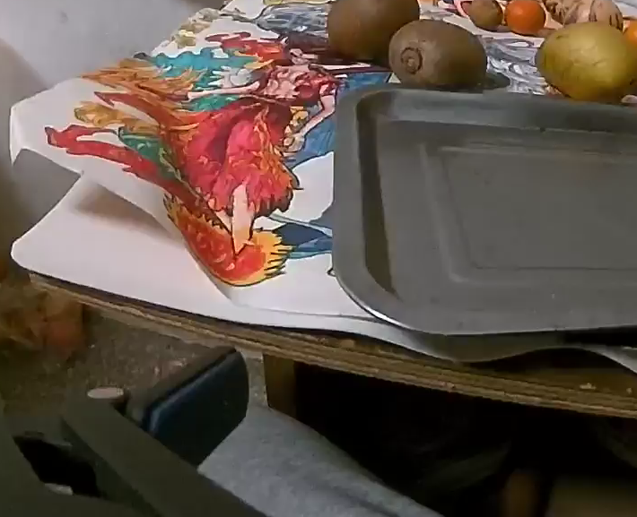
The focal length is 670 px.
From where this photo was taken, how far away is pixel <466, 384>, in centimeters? Roughly 23.3 centimetres
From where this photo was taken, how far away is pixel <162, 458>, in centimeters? Roughly 8.1 centimetres
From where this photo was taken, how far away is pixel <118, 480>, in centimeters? Roughly 7.7 centimetres
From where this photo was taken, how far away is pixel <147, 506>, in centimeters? Roughly 7.1 centimetres
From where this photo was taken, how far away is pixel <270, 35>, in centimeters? Roughly 44.0 centimetres
